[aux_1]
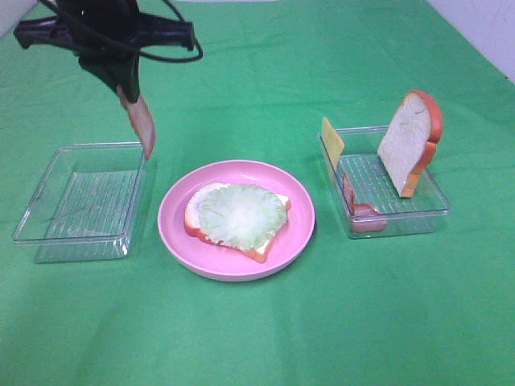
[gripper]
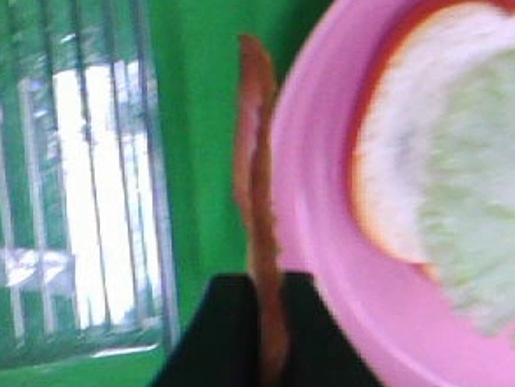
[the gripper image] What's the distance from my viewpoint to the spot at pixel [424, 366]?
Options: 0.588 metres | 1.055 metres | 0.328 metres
0.328 metres
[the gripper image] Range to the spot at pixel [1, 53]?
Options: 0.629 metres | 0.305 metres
0.305 metres
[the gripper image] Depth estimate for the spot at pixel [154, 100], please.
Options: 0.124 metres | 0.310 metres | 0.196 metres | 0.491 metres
0.310 metres
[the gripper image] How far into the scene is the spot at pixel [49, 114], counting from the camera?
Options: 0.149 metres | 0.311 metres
0.311 metres
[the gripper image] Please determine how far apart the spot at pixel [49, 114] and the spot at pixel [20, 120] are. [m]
0.011 metres
